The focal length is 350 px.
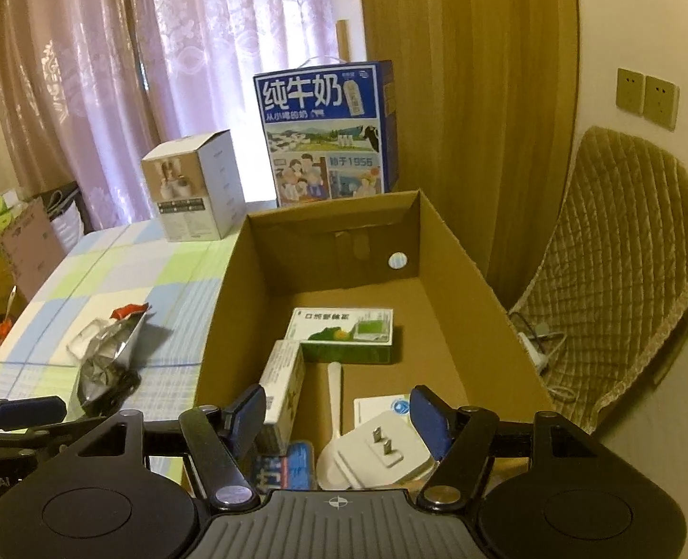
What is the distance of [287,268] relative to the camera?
0.453 metres

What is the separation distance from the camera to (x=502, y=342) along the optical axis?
237 millimetres

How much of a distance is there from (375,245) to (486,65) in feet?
1.653

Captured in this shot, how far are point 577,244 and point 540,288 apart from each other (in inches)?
7.10

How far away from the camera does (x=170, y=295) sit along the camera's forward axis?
51.5cm

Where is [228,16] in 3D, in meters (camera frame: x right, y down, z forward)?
(-0.455, -1.087, 1.117)

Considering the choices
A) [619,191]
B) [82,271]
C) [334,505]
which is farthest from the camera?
[82,271]

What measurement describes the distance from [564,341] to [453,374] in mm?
523

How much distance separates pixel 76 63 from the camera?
1.067m

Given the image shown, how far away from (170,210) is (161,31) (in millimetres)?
1114

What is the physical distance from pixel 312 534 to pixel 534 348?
841 millimetres

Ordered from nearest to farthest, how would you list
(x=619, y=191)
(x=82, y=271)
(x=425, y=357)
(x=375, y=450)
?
(x=375, y=450), (x=425, y=357), (x=619, y=191), (x=82, y=271)

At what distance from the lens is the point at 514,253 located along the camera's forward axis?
2.906 ft

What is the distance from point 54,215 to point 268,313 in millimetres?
1437

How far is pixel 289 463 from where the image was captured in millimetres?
252

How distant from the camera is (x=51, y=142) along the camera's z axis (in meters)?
1.278

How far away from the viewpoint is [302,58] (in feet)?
4.045

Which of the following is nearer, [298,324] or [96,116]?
[298,324]

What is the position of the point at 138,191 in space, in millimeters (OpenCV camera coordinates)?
(-971, -435, 1470)

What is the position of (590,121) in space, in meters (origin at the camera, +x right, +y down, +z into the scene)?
(0.556, -0.370, 0.612)

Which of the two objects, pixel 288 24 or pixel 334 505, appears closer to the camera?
pixel 334 505

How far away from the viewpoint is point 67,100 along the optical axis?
1.167 metres
